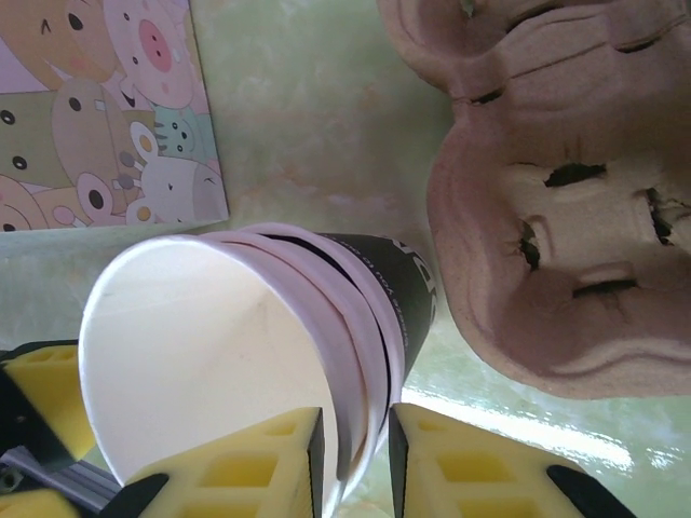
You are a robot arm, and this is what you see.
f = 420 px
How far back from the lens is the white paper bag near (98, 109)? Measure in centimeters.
about 19.6 cm

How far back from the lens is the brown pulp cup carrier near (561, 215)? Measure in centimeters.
about 17.0 cm

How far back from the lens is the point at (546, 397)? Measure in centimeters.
about 20.7 cm

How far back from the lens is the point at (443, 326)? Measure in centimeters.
about 22.4 cm

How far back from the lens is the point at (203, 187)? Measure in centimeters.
about 25.3 cm

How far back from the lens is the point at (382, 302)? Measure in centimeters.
about 12.5 cm

